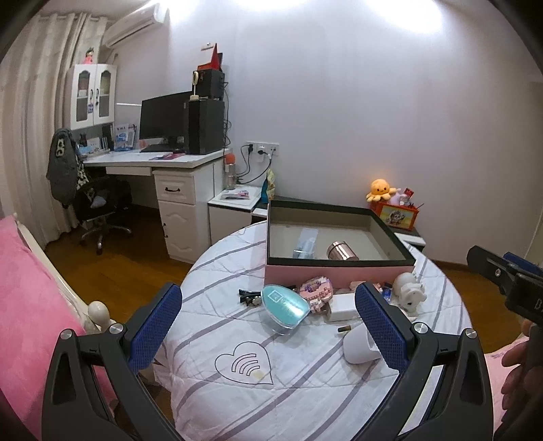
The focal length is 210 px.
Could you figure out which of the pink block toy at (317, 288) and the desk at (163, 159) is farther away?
the desk
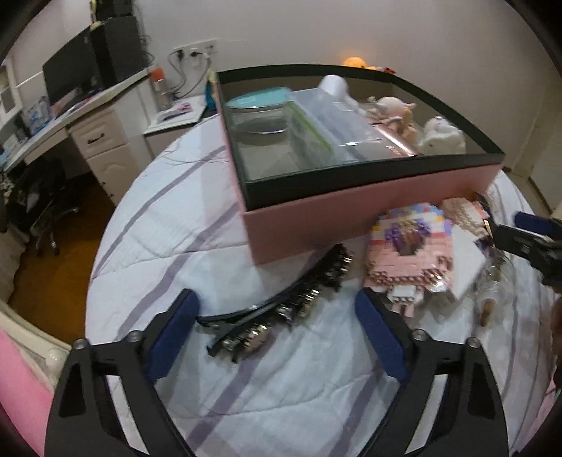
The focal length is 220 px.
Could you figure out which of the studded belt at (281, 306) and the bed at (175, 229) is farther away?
the bed
